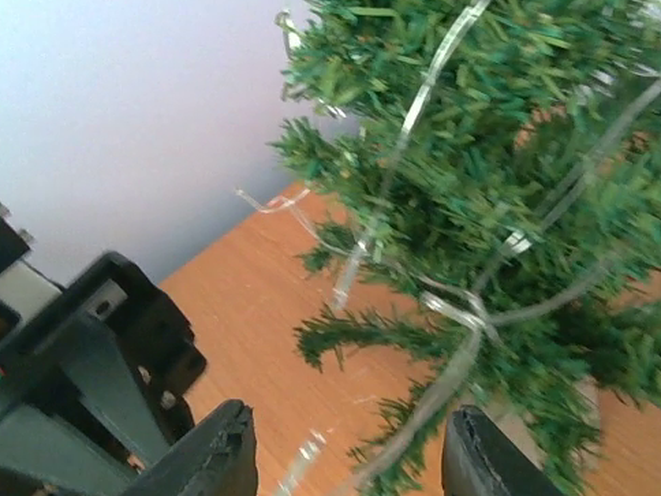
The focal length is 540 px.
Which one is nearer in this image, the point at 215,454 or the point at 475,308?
the point at 215,454

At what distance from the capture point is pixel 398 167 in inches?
7.74

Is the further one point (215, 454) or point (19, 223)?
point (19, 223)

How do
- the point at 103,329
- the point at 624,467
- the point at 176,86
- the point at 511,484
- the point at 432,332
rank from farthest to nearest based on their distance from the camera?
the point at 176,86, the point at 624,467, the point at 432,332, the point at 103,329, the point at 511,484

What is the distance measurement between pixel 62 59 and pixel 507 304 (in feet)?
2.001

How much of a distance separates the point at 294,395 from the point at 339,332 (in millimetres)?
198

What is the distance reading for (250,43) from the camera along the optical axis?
0.744 metres

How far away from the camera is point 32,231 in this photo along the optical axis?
0.686 m

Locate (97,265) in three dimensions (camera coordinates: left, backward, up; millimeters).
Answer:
(90, -208, -7)

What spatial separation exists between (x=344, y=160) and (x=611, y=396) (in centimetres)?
32.8

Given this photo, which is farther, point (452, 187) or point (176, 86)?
point (176, 86)

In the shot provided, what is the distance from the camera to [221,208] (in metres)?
0.820

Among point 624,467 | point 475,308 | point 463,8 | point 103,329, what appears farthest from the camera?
point 624,467

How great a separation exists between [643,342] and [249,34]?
2.193 feet

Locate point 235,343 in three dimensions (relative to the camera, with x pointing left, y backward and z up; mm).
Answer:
(107, -609, -108)

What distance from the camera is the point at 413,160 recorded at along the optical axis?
0.630ft

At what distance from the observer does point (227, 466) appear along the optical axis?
0.079m

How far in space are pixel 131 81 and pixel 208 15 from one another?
0.433ft

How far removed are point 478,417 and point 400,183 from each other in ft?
0.442

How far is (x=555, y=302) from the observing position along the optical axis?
0.226 meters

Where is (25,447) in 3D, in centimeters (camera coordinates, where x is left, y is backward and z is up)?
(9.4, -16.6, -6.1)

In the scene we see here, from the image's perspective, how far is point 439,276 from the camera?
22.2 cm

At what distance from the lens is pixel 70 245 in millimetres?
719
